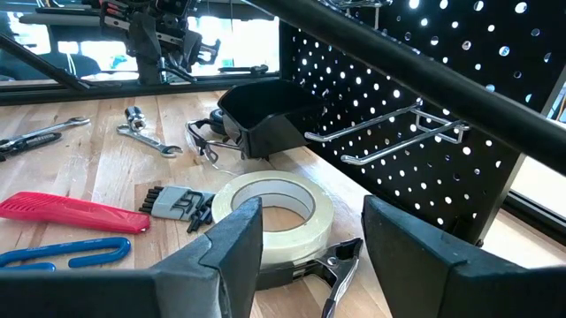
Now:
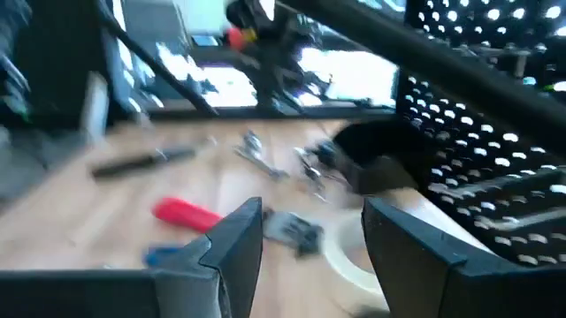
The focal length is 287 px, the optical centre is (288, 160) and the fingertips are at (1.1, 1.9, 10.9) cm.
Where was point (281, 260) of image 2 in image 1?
[172, 236]
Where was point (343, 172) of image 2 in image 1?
[233, 138]
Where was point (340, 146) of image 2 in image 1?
[225, 109]
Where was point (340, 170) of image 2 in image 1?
[230, 136]
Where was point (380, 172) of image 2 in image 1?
[271, 134]
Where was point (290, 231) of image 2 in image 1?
[181, 206]
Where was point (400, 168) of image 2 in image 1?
[288, 126]
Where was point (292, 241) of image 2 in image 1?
[183, 215]
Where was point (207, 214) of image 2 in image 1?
[86, 205]
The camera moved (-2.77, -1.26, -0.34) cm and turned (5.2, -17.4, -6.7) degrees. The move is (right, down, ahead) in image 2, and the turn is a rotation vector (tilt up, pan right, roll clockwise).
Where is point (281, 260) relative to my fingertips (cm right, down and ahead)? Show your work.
In image 1: (172, 236)
Lens distortion: small
Without the rotation = (172, 236) rotated by (-5.2, 17.4, 6.7) degrees = (254, 249)
Disparity in x = 254 - 281 = -27 px
Pixels from centre = 254 - 288 = -34 px
Depth = (focal length * move right - pixels from centre * move ahead) / disparity = (287 * (-2.77) - (-34) * (-0.34)) / (-27) = (-794.99 - 11.56) / (-27) = -806.55 / (-27) = 29.9 cm
Right of the camera = (x - centre x) * depth / focal length = (281 - 288) * 29.9 / 287 = -0.7 cm
Down from the camera = (y - centre y) * depth / focal length = (260 - 160) * 29.9 / 287 = 10.4 cm
Offset = (right, down, depth) - fingertips = (-0.7, 10.4, 29.9) - (1.1, 1.9, 10.9) = (-1.8, 8.5, 19.0) cm
Between the fingers? no
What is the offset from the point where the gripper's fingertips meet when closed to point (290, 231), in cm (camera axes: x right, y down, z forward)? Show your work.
In image 1: (181, 206)
Lens distortion: small
Without the rotation = (181, 206) rotated by (-5.2, 17.4, 6.7) degrees = (266, 222)
Disparity in x = 266 - 290 = -24 px
Pixels from centre = 266 - 288 = -22 px
Depth = (focal length * move right - pixels from centre * move ahead) / disparity = (287 * (-2.77) - (-22) * (-0.34)) / (-24) = (-794.99 - 7.48) / (-24) = -802.47 / (-24) = 33.4 cm
Right of the camera = (x - centre x) * depth / focal length = (290 - 288) * 33.4 / 287 = 0.2 cm
Down from the camera = (y - centre y) * depth / focal length = (231 - 160) * 33.4 / 287 = 8.3 cm
Offset = (right, down, depth) - fingertips = (0.2, 8.3, 33.4) - (1.1, 1.9, 10.9) = (-0.9, 6.4, 22.5) cm
Between the fingers? no
